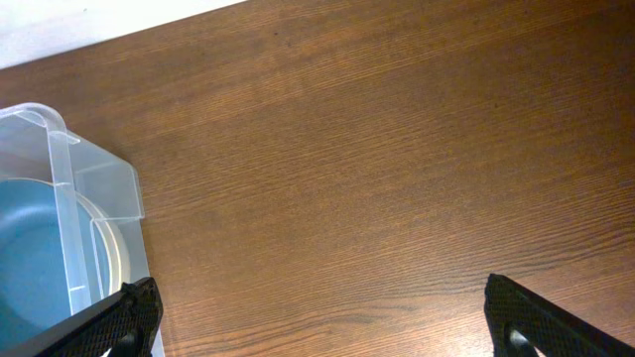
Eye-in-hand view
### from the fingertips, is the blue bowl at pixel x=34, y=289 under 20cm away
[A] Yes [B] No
[B] No

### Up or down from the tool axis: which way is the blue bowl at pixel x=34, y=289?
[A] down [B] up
[A] down

